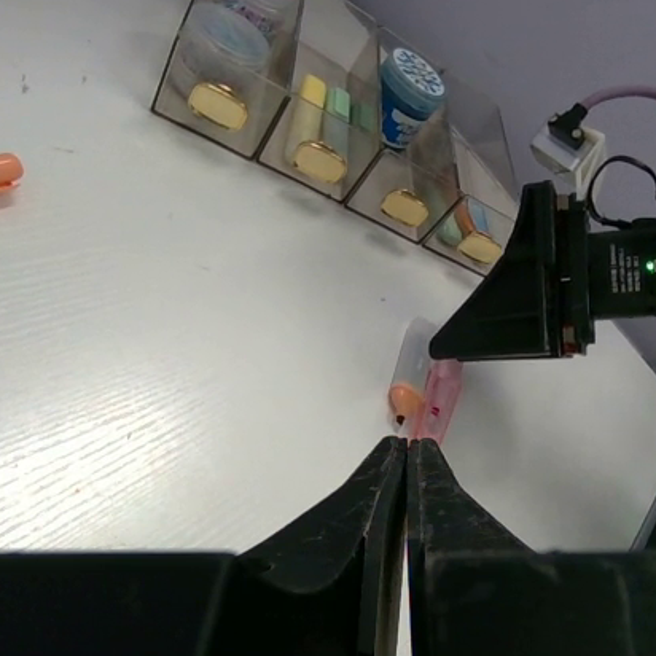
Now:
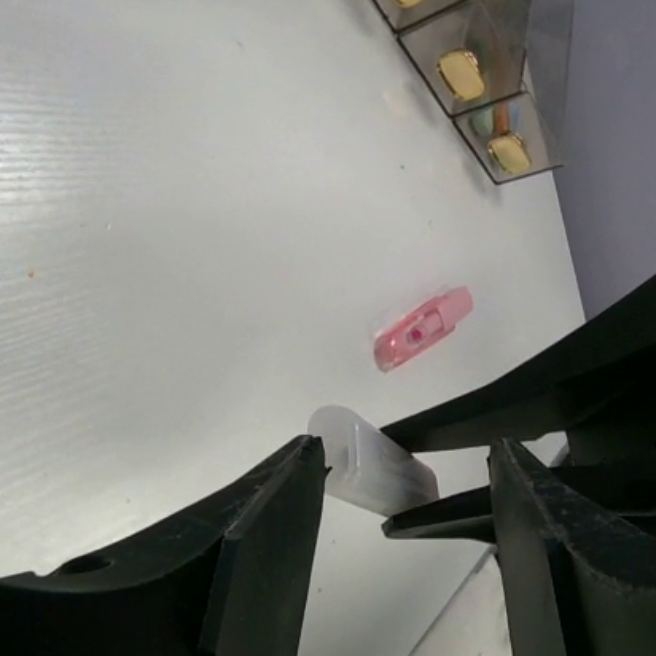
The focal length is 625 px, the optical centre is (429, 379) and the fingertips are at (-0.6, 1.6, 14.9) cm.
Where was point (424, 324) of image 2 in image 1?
[436, 397]
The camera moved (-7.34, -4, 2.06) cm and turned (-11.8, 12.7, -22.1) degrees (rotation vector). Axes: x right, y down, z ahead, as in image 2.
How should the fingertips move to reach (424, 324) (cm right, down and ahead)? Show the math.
In image 1: (436, 397)
Lens distortion: small
With the camera's turn undone = (436, 397) rotated by (11.8, -12.7, 22.1) degrees = (315, 243)
Parallax in x = 315 − 424 = -109 px
Pixels from centre = 315 − 429 = -114 px
Depth = (focal length × move right − pixels from centre × move ahead) / parallax = (625 × (-7.34) − (-114) × 2.06) / (-109) = (-4587.5 − (-234.84)) / (-109) = -4352.66 / (-109) = 39.9 cm
Right of the camera = (x − centre x) × depth / focal length = (424 − 429) × 39.9 / 625 = -0.3 cm
Down from the camera = (y − centre y) × depth / focal length = (324 − 379) × 39.9 / 625 = -3.5 cm
From the fingertips = (right, down, depth) − fingertips = (-0.3, -3.5, 39.9) − (-0.6, 1.6, 14.9) = (0.3, -5.1, 25.0) cm
Is that point where the fingertips would close? no
